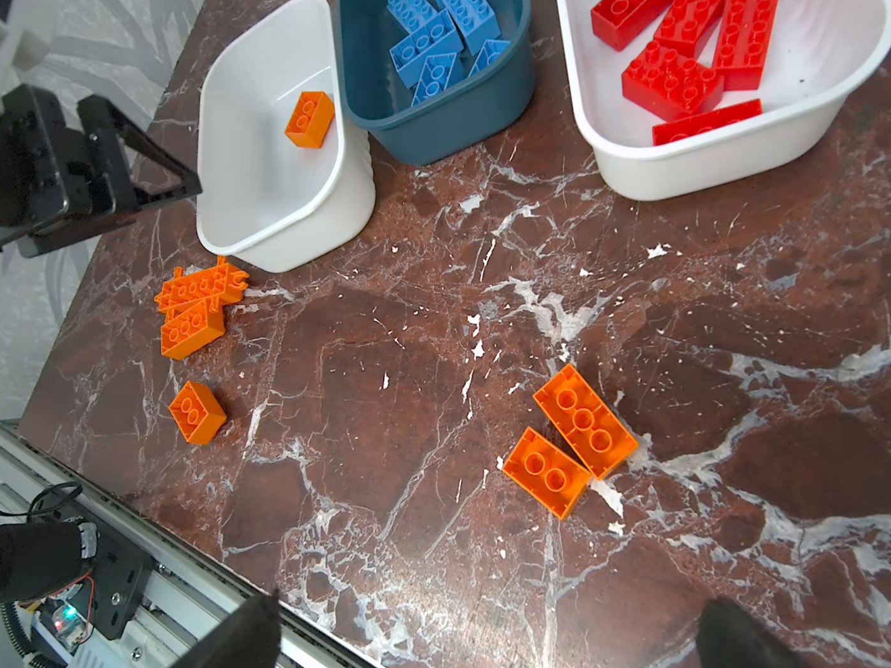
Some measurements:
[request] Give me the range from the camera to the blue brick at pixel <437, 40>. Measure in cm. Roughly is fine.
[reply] 40 centimeters.
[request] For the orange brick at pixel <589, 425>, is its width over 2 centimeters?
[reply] Yep.
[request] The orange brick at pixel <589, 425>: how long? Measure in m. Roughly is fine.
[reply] 0.06 meters.
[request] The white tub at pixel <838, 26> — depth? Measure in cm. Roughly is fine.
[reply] 26 centimeters.
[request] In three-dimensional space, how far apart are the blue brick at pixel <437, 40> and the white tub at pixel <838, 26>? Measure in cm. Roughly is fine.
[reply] 31 centimeters.
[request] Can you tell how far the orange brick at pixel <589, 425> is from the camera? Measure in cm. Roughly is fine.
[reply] 27 centimeters.
